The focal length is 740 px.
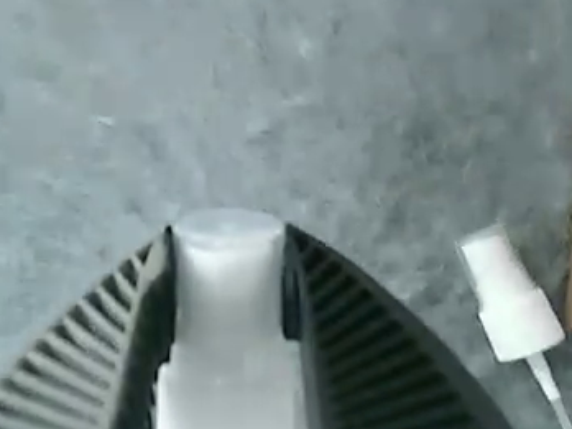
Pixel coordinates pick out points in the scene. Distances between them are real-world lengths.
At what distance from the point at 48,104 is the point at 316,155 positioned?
0.097m

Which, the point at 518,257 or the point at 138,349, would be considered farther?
the point at 518,257

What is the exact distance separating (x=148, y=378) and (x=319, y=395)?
2.5cm

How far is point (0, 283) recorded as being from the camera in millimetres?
253

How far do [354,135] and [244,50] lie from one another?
0.163 feet

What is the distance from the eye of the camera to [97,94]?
26.0cm

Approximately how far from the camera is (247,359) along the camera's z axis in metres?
0.129

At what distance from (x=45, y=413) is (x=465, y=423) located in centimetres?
5.0

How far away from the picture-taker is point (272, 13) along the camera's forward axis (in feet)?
0.857

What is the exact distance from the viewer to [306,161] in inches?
9.94

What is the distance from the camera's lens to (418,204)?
249 millimetres

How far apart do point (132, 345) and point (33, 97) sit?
0.184m

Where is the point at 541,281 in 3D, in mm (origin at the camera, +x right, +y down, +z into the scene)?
(83, 22, 244)

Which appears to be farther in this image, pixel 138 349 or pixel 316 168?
pixel 316 168

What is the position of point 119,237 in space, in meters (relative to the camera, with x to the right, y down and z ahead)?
(-0.057, 0.008, 0.253)

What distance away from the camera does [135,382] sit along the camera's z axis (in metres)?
0.099

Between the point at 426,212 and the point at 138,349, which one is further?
the point at 426,212

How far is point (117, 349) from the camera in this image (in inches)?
3.99

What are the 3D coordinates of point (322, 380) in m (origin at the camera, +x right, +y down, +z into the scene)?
(0.005, 0.022, 0.100)

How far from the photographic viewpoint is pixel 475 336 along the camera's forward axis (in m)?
0.243

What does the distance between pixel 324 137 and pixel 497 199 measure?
0.200 feet
